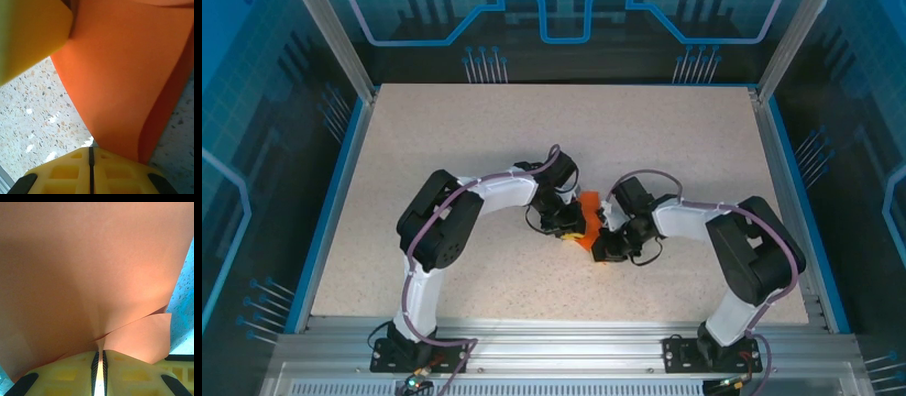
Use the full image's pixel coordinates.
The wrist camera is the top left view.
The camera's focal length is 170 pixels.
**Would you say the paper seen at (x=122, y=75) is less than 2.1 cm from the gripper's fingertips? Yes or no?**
no

